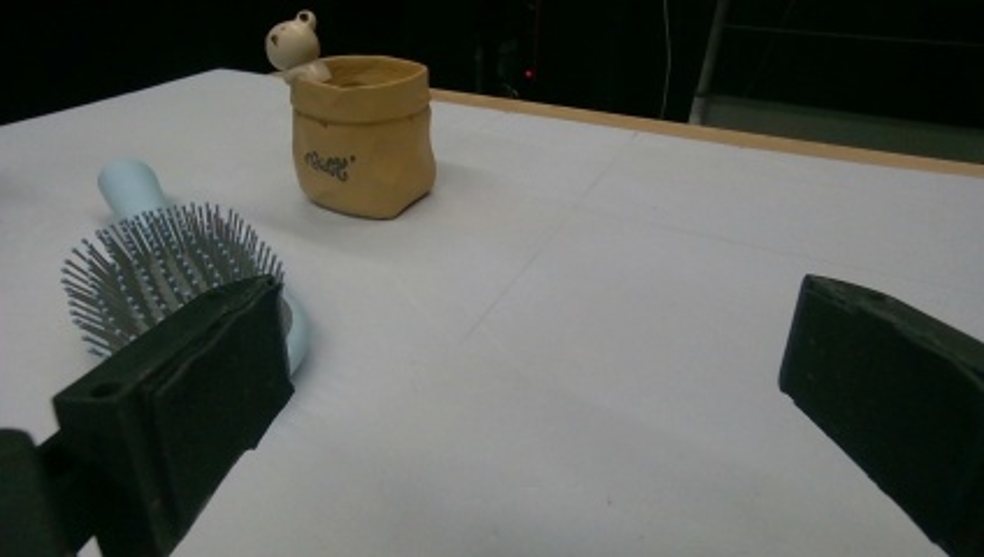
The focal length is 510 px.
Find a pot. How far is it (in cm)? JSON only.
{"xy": [363, 135], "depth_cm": 26.5}
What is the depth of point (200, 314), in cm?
7.3
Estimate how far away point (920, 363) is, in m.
0.060
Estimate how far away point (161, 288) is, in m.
0.178
